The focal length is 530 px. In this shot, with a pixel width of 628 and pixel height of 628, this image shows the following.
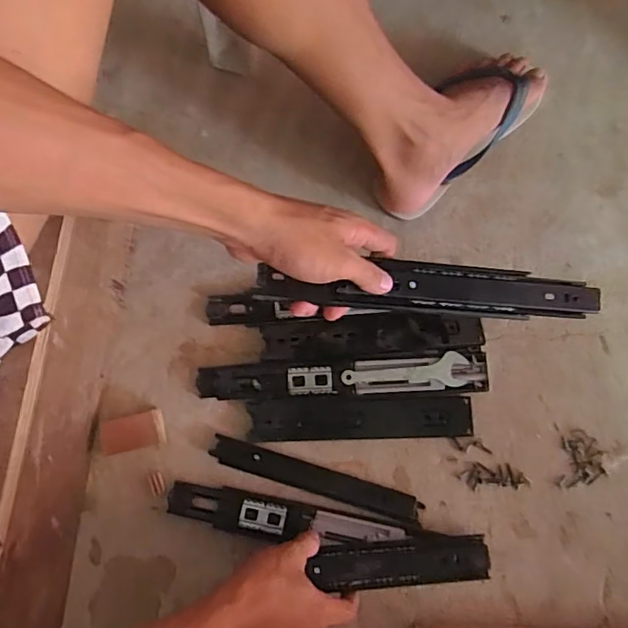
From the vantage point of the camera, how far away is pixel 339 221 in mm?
396

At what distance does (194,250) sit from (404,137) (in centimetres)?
27.3

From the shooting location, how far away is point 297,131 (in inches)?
25.37

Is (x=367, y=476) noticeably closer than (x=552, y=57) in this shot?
Yes

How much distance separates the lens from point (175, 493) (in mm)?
579

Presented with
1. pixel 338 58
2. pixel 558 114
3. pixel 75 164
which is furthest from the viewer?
pixel 558 114

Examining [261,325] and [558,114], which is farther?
[558,114]

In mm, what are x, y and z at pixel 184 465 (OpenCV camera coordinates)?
(-145, 170, 594)

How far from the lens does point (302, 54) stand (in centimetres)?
44.1

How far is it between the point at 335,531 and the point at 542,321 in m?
0.335

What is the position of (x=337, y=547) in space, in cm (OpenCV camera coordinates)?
(2.4, 24.2, 54.8)

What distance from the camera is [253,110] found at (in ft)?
2.171

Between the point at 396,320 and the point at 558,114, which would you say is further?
the point at 558,114

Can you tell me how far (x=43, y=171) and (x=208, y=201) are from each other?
0.321 ft

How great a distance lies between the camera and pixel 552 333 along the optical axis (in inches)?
24.22

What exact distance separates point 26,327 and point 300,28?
0.322m

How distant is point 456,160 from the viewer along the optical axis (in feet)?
1.912

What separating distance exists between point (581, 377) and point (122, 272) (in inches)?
21.39

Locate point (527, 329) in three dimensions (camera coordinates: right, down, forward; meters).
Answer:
(0.248, 0.018, 0.615)

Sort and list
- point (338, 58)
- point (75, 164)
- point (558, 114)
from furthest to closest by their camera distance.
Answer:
point (558, 114) → point (338, 58) → point (75, 164)

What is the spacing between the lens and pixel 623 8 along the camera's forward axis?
688 mm

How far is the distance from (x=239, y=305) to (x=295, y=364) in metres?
0.098

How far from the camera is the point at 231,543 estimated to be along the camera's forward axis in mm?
571
